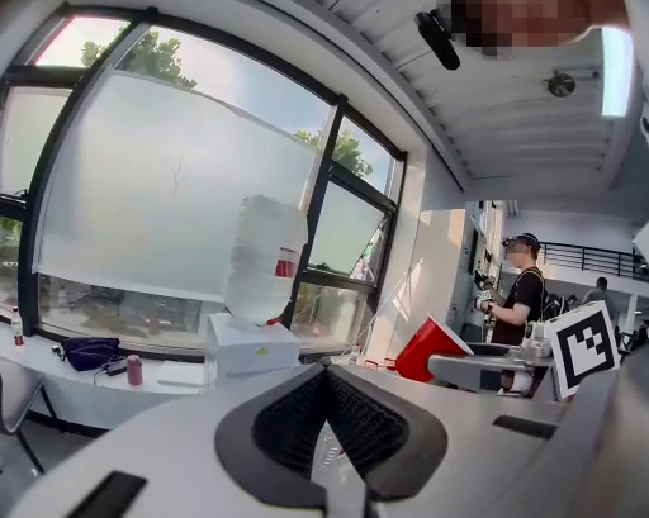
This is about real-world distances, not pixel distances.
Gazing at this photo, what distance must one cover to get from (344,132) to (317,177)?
0.67 metres

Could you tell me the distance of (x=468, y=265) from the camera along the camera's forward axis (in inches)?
56.91

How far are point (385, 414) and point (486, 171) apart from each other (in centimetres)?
340.0

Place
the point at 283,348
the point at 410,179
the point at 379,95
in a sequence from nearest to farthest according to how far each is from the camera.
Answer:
the point at 283,348
the point at 379,95
the point at 410,179

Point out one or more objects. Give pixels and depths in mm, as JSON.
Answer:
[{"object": "cup", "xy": [430, 346], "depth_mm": 169}, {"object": "dispenser", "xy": [254, 343], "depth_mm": 557}]

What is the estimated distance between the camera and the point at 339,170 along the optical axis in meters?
1.43

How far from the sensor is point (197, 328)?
3.519 ft

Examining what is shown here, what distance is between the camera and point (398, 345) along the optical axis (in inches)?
59.44

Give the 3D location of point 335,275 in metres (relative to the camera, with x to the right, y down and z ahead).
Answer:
(0.087, 0.134, 1.547)

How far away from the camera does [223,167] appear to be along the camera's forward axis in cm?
104.4

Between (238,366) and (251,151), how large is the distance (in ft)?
4.00

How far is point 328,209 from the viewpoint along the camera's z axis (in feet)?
4.99

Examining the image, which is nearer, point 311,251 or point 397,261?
point 311,251

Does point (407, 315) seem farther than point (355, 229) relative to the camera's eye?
No

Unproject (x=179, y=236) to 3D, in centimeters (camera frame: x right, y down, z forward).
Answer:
(-82.1, -13.7, 94.2)

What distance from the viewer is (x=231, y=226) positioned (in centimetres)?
110.9

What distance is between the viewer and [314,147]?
4.541 feet

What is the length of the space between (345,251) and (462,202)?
2.21 metres
